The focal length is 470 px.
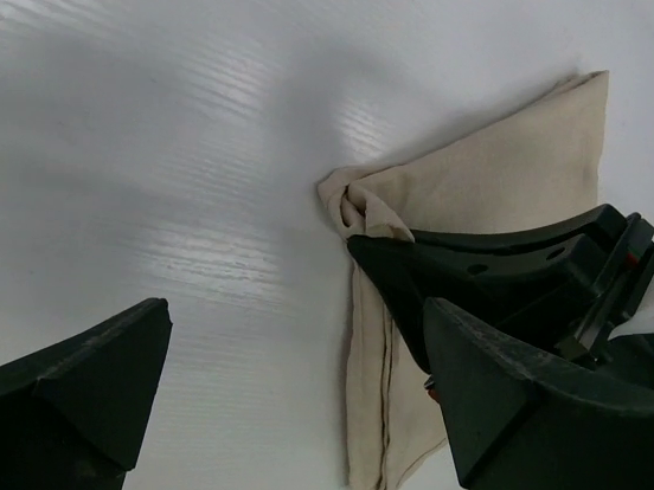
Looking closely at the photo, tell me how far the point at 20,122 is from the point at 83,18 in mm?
44

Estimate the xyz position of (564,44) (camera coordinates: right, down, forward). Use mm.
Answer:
(149, -126, 295)

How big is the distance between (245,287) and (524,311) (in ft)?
0.431

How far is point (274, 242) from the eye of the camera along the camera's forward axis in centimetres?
23.7

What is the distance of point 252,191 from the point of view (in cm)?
22.1

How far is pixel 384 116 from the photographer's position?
9.66 inches

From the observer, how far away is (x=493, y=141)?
28.8 centimetres

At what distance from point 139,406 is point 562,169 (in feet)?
1.025

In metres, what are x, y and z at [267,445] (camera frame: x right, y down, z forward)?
(-0.037, 0.124, 0.281)

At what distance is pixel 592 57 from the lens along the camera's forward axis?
312 millimetres

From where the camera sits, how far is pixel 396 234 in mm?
236

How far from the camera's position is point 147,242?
0.670ft

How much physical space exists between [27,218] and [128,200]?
0.125ft

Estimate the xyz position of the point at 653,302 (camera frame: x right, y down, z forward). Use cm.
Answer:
(10.9, 1.9, 15.6)

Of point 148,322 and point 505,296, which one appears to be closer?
point 148,322

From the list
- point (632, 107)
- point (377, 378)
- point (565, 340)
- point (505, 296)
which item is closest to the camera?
point (565, 340)

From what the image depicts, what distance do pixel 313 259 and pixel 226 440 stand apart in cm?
11.8

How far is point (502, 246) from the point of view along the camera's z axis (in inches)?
8.13

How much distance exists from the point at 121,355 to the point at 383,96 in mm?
184

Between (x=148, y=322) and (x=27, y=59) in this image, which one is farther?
(x=27, y=59)

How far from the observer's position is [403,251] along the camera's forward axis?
8.86 inches

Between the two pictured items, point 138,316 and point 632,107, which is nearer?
point 138,316

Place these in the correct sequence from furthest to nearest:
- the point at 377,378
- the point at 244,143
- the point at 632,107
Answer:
the point at 632,107, the point at 377,378, the point at 244,143
